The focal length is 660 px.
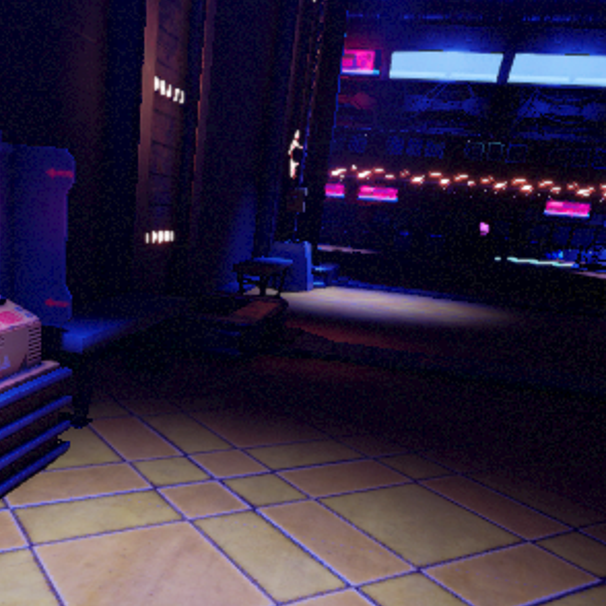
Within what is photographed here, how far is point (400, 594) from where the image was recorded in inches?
121

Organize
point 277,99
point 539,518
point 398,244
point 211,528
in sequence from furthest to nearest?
point 398,244, point 277,99, point 539,518, point 211,528

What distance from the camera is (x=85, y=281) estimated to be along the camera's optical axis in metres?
7.24

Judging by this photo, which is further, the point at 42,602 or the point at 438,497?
the point at 438,497

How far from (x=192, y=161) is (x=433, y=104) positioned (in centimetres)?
2591

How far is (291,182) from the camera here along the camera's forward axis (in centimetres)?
1787

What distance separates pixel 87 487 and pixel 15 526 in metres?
0.63

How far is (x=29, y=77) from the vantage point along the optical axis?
582 cm

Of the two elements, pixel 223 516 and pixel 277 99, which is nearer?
pixel 223 516

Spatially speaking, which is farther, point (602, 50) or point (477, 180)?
point (477, 180)

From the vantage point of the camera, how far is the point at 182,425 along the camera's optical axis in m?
5.05

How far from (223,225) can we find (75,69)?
6499 millimetres

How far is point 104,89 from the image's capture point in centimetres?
730

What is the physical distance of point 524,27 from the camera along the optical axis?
31.7 metres

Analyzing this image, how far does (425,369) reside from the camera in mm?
8029

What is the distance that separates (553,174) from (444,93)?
1513cm

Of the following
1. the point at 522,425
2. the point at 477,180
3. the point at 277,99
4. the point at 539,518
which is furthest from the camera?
the point at 477,180

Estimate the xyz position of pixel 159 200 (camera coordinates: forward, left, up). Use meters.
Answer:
(8.78, 1.91, 1.28)

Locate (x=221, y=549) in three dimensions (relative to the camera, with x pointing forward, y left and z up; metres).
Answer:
(3.22, 0.42, -1.27)

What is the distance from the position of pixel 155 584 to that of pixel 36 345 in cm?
171

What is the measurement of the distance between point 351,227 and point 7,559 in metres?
46.6

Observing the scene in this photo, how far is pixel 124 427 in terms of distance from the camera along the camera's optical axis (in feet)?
15.8

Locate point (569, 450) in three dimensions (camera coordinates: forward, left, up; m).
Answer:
(5.77, -2.17, -1.27)
